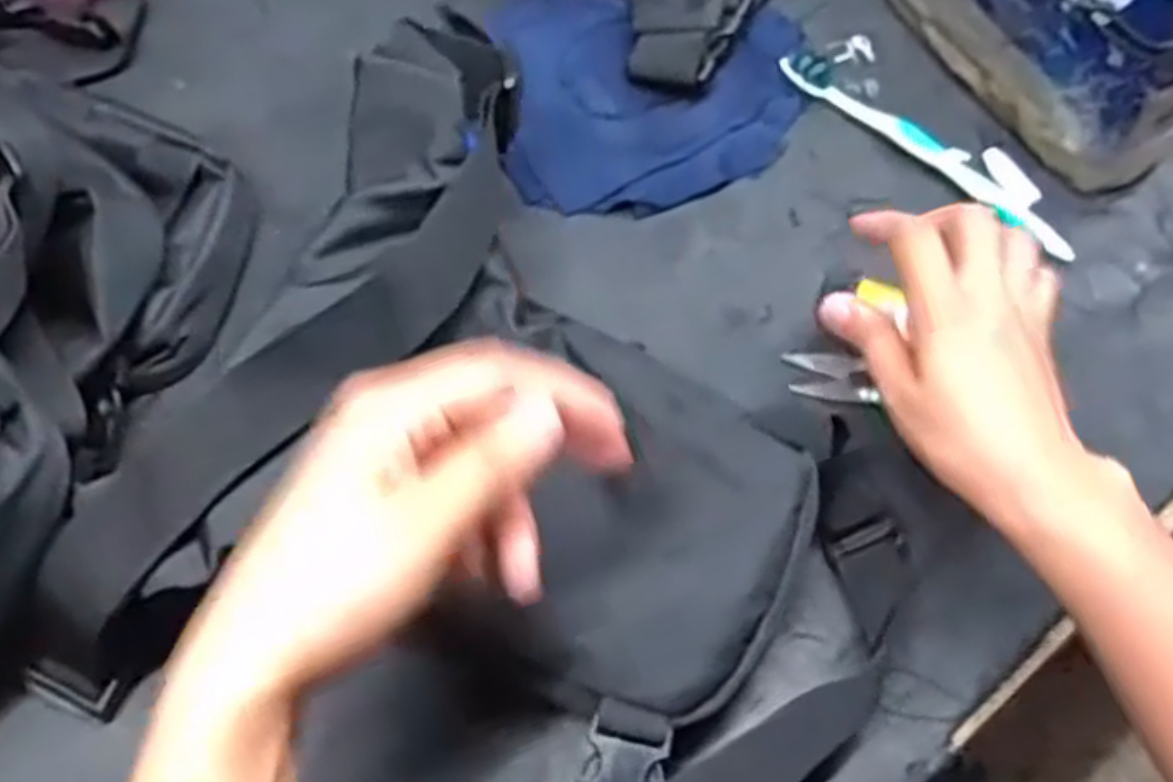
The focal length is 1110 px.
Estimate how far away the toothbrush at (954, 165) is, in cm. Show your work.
Edges: (782, 58), (1074, 252)
Physical size parallel to the image plane ≈ 18.1 cm
Size in pixels = sqrt((1074 - 782)^2 + (252 - 58)^2) = 351 px
Distance = focal length * physical size / size in pixels = 1110 * 18.1 / 351 = 57.2 cm
